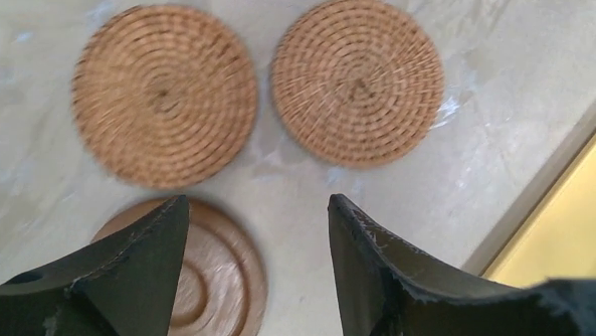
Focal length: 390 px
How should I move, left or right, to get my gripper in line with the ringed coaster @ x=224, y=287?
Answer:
left
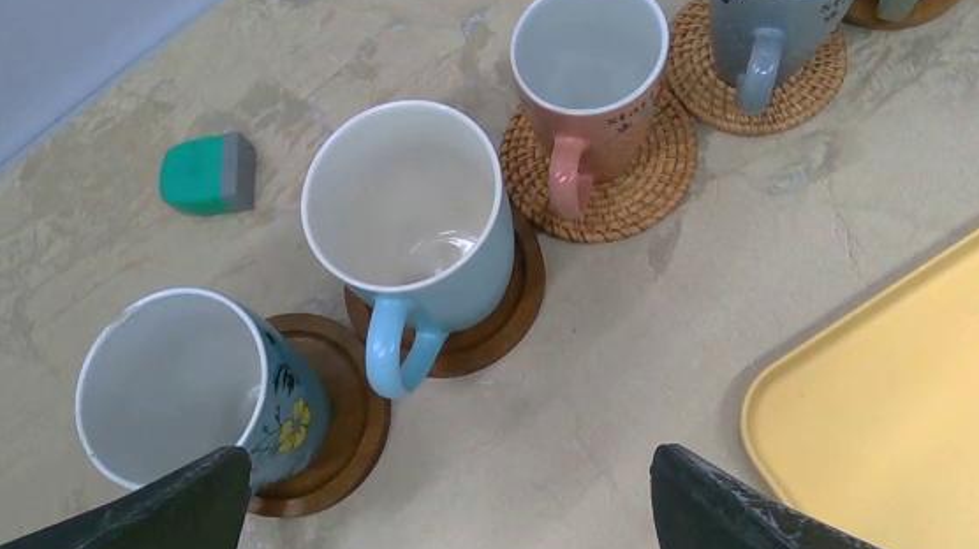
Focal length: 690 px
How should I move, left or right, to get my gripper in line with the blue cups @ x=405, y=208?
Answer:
left
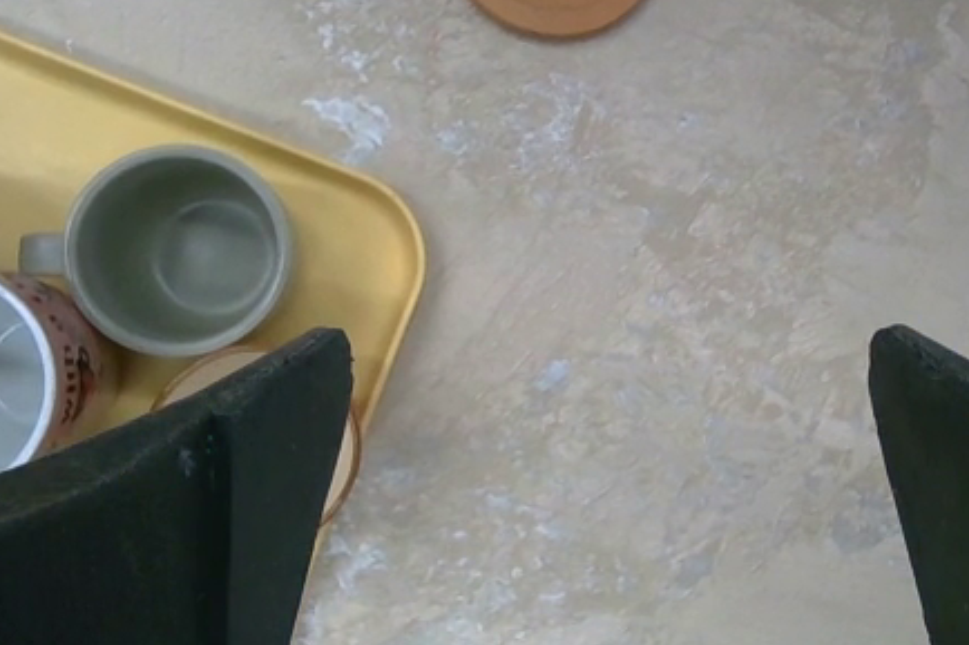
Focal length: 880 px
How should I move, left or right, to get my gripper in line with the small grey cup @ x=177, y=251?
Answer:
left
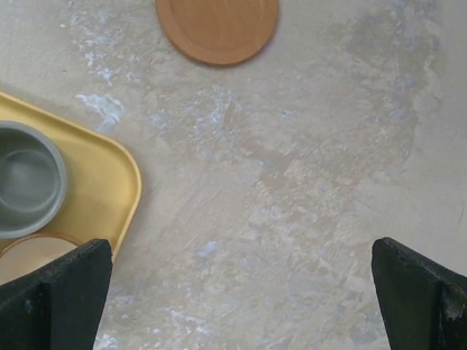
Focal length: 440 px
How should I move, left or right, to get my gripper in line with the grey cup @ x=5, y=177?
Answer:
left
